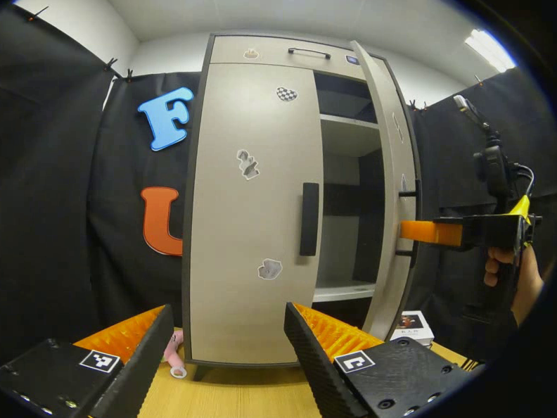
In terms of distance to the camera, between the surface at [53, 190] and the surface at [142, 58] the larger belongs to the surface at [142, 58].
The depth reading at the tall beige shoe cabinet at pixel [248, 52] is 42.1 cm.
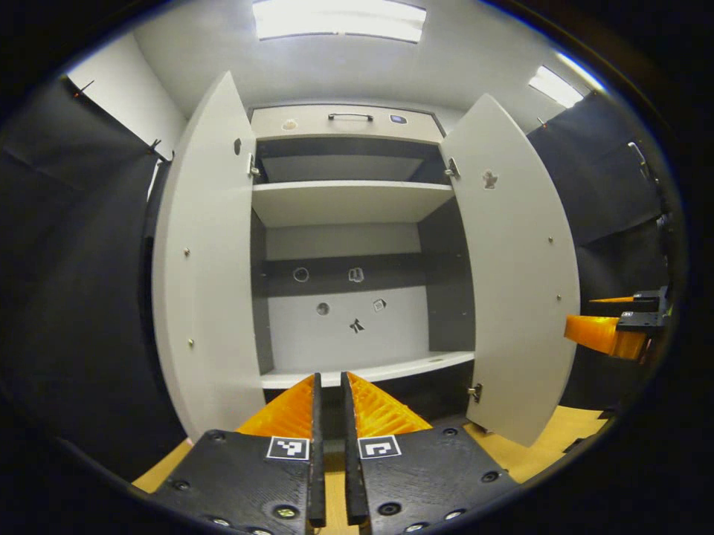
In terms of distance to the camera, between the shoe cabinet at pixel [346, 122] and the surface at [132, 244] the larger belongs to the surface at [132, 244].
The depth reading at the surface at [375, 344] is 65.8 cm.
